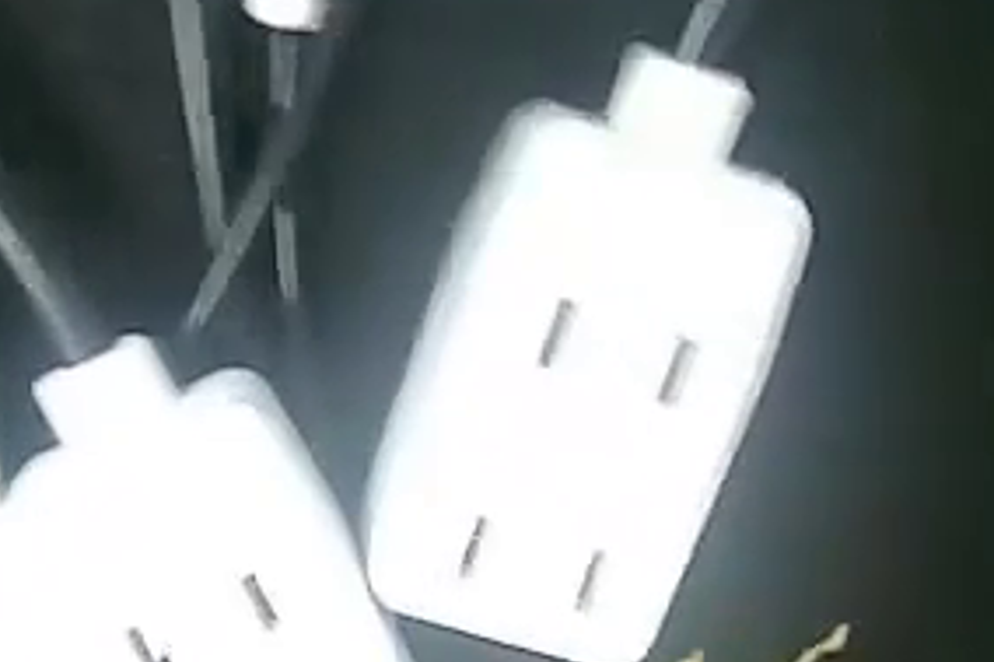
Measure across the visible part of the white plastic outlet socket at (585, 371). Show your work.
Physical span ≈ 5.5 cm
Opposite edges: (491, 643), (692, 68)
Span in pixels = √((692 − 491)² + (643 − 68)²) = 609 px
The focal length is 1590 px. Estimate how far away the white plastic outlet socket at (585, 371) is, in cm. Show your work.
Depth = focal length × physical span ÷ span in pixels = 1590 × 5.5 ÷ 609 = 14.4 cm
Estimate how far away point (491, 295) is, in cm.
14.0
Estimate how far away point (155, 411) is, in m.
0.143
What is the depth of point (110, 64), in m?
0.151
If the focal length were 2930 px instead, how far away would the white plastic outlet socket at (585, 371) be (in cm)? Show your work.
Depth = focal length × physical span ÷ span in pixels = 2930 × 5.5 ÷ 609 = 26.5 cm
